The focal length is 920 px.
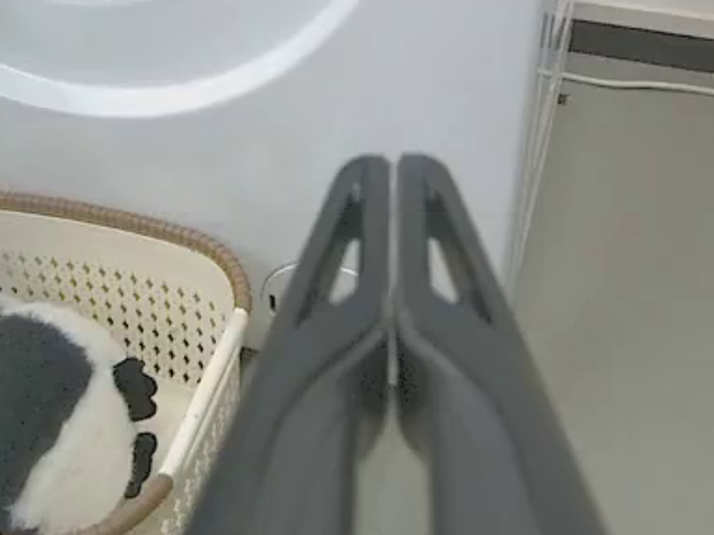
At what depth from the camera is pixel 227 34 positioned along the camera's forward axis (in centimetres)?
53.9

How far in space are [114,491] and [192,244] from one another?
16.7 cm

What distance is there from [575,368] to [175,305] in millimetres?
320

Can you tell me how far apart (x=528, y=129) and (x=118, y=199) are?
0.957 feet

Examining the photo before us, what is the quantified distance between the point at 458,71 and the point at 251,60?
129 millimetres

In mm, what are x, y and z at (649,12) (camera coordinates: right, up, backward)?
(320, 281, -974)

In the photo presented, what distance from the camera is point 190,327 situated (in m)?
0.654

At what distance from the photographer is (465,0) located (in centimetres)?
46.0

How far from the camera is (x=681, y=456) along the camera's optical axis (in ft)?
2.252

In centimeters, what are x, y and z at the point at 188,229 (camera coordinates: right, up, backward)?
(-11.3, 2.9, -63.1)

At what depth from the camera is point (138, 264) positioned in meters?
0.647

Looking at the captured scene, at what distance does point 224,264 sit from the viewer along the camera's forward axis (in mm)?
616

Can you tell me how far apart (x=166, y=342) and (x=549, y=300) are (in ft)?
1.077

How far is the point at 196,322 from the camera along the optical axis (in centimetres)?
65.0

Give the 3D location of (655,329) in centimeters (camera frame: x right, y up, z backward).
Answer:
(25.1, -4.9, -76.7)

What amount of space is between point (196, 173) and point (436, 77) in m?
0.183

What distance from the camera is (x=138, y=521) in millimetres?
499

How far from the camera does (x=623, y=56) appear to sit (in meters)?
1.014
